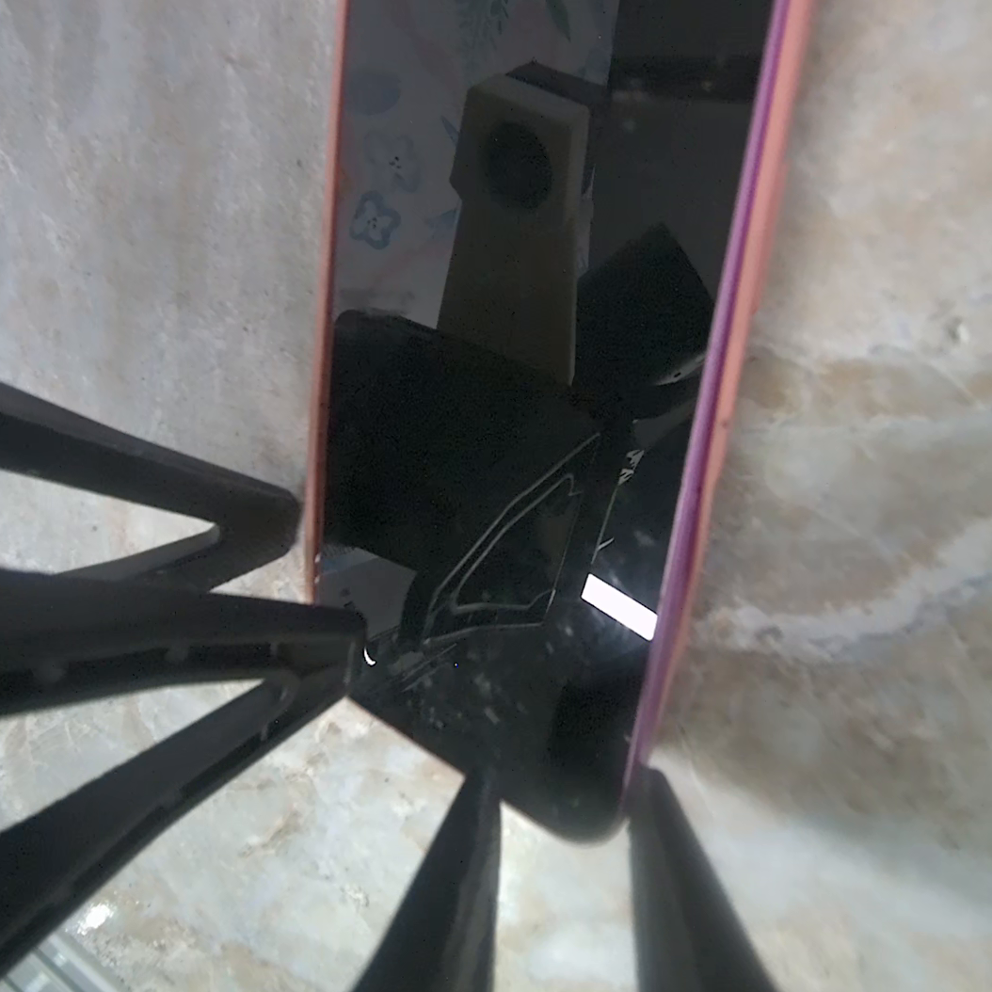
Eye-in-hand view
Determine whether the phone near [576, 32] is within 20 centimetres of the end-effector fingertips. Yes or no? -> yes
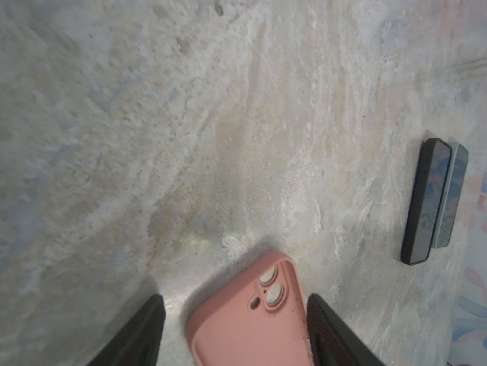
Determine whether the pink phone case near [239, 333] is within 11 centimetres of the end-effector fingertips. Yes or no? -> yes
